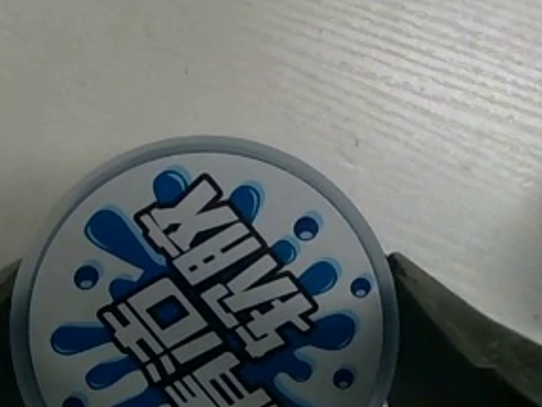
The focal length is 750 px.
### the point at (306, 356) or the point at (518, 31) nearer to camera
the point at (306, 356)

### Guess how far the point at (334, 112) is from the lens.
roughly 0.188 metres

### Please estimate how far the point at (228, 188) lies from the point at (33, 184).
roughly 0.082 metres

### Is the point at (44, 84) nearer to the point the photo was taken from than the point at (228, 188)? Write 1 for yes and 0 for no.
0

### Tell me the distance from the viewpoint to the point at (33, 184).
roughly 0.183 metres

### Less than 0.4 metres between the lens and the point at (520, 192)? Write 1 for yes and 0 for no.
1

